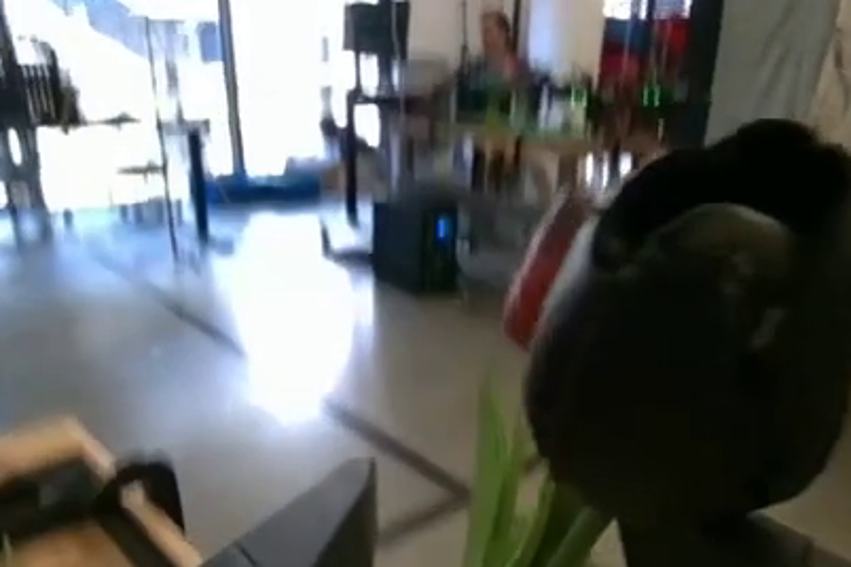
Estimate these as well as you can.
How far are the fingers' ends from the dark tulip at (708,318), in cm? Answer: Straight-line range from the fingertips to the dark tulip at (708,318): 4.4 centimeters.
